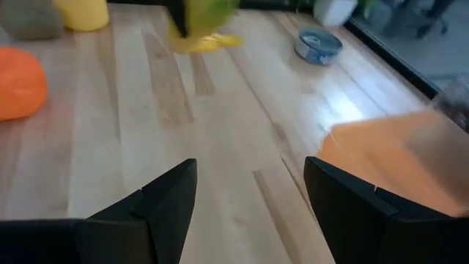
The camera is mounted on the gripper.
- tool-frame move to the orange fruit near (23, 79): left: 213 mm, up: 21 mm, forward: 134 mm
- remaining stroke from fingertips to the blue-labelled metal tin near (318, 47): 365 mm
- the blue-labelled metal tin near (318, 47) height off gripper centerline, wrist view: up: 43 mm
